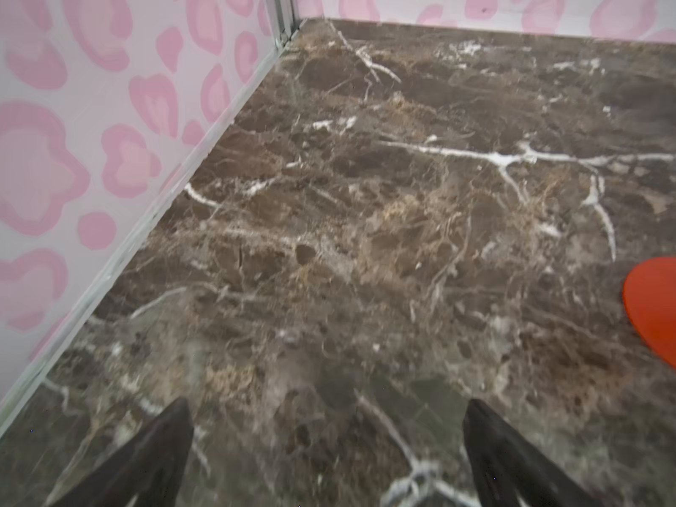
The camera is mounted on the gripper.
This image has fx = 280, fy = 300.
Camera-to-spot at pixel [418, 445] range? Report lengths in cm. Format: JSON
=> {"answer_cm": 15.1}
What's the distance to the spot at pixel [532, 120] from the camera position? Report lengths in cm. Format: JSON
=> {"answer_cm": 26.4}
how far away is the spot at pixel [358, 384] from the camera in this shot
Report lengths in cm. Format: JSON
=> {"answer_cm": 16.6}
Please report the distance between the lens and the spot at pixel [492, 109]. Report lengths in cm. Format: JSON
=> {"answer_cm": 27.4}
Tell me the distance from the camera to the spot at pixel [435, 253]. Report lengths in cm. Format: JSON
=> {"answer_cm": 20.4}
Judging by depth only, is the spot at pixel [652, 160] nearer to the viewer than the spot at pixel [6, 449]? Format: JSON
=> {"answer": false}
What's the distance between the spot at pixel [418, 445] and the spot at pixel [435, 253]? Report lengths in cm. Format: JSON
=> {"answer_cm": 11.2}
